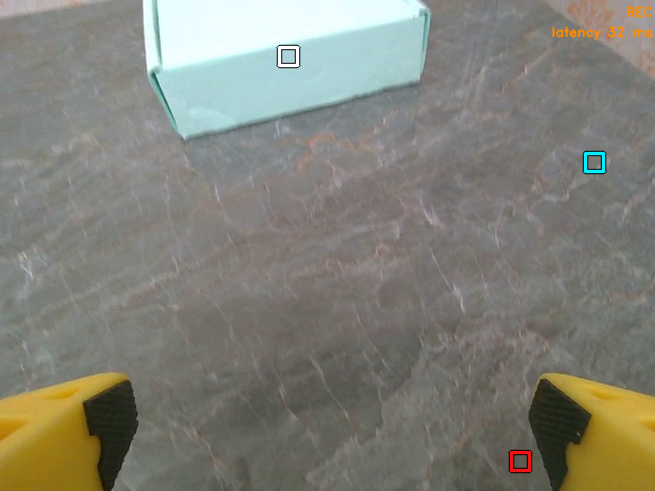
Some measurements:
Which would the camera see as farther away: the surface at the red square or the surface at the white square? The surface at the white square
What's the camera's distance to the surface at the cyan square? 20.0 cm
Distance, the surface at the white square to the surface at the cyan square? 16.8 cm
